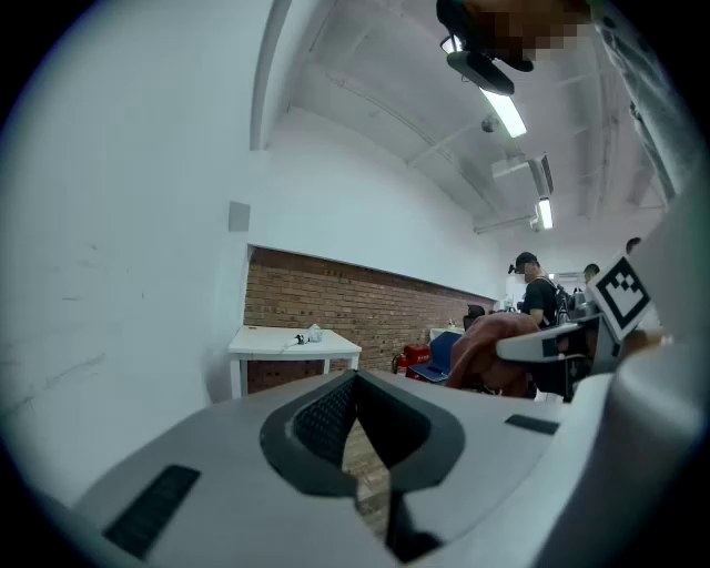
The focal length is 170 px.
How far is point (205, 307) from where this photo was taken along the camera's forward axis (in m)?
0.84

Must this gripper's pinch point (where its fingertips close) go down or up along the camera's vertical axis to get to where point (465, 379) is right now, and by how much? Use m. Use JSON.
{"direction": "down", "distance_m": 0.084}

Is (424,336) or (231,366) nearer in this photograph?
(231,366)

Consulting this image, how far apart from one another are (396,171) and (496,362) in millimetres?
2602

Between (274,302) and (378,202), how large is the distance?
1598 millimetres

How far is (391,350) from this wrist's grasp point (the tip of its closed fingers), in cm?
214.3

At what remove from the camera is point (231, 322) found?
3.583ft

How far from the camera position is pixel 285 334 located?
4.044ft

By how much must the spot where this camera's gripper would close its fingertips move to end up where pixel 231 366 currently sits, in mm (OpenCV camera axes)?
(-696, 397, 649)

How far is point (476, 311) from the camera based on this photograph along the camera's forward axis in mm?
1957

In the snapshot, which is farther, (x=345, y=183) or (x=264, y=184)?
(x=345, y=183)

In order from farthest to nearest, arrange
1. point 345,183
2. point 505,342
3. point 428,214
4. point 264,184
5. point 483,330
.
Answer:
point 428,214 > point 345,183 > point 264,184 > point 483,330 > point 505,342

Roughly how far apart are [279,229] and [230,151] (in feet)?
2.35

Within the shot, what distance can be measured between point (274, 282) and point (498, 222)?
4.62 metres

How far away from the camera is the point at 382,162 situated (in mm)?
1958

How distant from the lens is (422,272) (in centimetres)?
218.9

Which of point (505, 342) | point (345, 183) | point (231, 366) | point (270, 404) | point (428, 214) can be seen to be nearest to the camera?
point (270, 404)

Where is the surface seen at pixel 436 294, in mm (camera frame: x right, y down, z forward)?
(1319, 139, 2559)

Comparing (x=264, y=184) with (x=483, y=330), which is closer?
(x=483, y=330)

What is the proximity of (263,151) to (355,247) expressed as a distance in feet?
4.14

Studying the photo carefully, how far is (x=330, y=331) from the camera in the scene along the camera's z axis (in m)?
1.59

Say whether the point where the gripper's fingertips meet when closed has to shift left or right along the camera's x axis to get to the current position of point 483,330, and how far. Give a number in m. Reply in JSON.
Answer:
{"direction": "right", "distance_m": 0.170}

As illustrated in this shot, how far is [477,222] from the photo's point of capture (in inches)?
129.70

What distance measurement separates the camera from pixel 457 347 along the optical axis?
0.23 metres

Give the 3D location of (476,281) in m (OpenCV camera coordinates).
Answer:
(2.544, -0.100, 3.074)

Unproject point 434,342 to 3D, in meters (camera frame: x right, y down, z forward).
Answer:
(0.963, 0.684, 1.874)

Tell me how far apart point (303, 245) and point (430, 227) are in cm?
192.5
